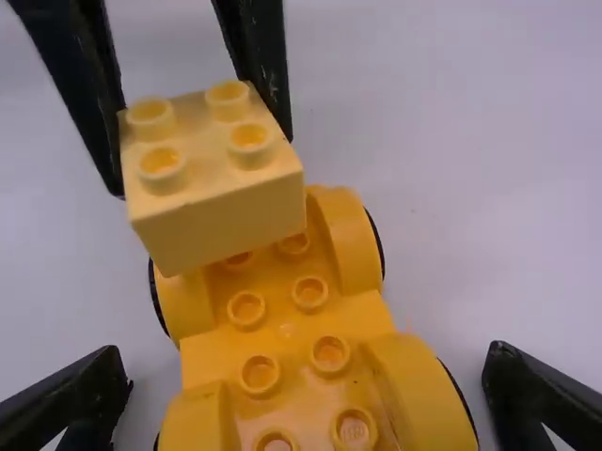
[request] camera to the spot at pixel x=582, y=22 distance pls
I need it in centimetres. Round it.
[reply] 23 centimetres
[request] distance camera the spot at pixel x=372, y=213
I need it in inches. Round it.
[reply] 5 inches
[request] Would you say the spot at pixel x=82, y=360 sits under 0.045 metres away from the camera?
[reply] No
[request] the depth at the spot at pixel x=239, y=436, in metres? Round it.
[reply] 0.07 metres
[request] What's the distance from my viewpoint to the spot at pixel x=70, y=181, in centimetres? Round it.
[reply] 16 centimetres
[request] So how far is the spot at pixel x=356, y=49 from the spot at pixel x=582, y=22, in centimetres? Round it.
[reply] 15 centimetres
